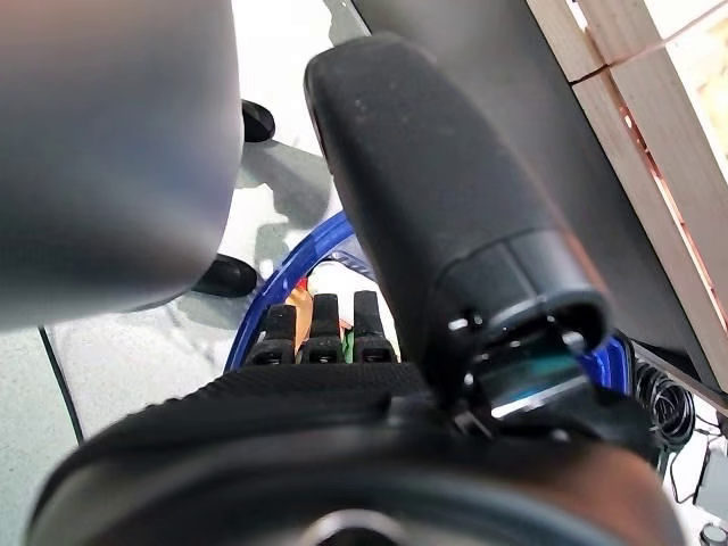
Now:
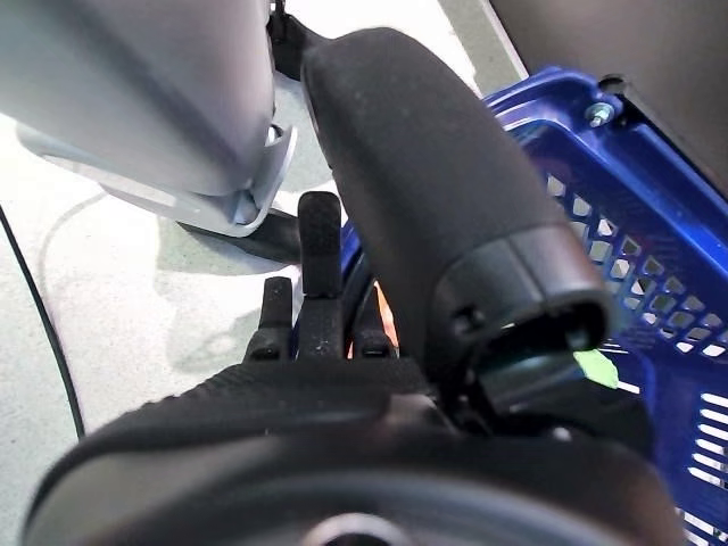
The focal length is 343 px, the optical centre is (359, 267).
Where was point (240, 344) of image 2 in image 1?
[195, 367]
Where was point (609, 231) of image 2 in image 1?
hidden
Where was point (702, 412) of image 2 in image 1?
hidden
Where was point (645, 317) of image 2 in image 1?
hidden
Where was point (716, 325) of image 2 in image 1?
hidden
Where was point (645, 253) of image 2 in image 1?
hidden
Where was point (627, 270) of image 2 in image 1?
hidden
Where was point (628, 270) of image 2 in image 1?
hidden
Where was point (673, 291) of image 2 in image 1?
hidden
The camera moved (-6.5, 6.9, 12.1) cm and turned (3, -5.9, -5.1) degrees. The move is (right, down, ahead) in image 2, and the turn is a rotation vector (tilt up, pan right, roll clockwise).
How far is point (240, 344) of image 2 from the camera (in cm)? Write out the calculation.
In image 1: (195, 367)
Lens distortion: small
Without the rotation = (195, 367) rotated by (-3, 5.9, 5.1) degrees = (226, 369)
Disparity in y = 369 - 344 = 25 px
Pixels from centre = 369 - 267 = 102 px
Depth = (focal length * move down - pixels from centre * move ahead) / disparity = (343 * 6.9 - 102 * 12.1) / 25 = (2366.7 - 1234.2) / 25 = 1132.5 / 25 = 45.3 cm
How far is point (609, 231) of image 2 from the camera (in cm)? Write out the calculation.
In image 1: hidden, so can't triangulate
Depth by eye ~ 26.5 cm
